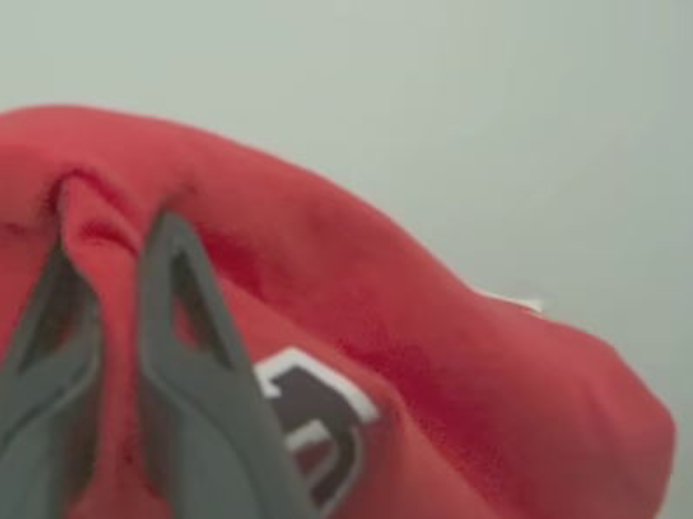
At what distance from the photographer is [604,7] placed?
0.42m

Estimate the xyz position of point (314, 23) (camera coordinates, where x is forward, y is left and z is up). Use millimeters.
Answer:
(412, 15, 114)

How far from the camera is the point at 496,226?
45.7 cm

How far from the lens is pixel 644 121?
44.1 cm

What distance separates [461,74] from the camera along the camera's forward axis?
16.78 inches

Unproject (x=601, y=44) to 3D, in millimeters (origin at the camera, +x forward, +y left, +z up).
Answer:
(426, -114, 100)

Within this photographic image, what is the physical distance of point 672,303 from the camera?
477 millimetres

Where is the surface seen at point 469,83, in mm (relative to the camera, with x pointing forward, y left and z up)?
(428, -57, 85)

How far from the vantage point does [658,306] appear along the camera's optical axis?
478 millimetres

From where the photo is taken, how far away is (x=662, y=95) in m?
0.44

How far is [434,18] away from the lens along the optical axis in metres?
0.41

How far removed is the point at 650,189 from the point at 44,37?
30.5 cm

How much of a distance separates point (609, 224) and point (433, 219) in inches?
3.27

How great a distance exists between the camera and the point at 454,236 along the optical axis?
45.8cm
